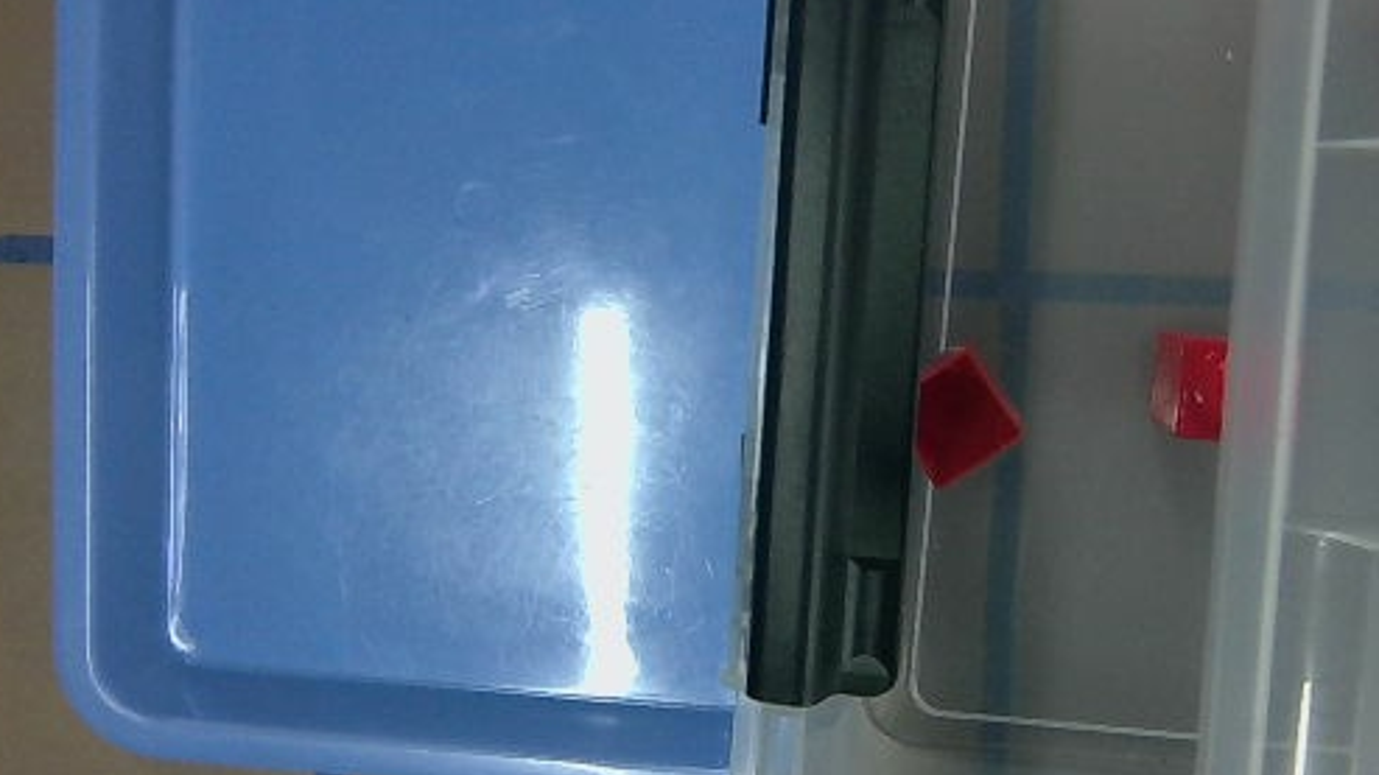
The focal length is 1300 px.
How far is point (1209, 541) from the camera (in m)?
0.444
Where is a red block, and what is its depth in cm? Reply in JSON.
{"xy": [1190, 362], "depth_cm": 39.3}
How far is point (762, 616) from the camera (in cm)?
27.6
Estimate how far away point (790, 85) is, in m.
0.263
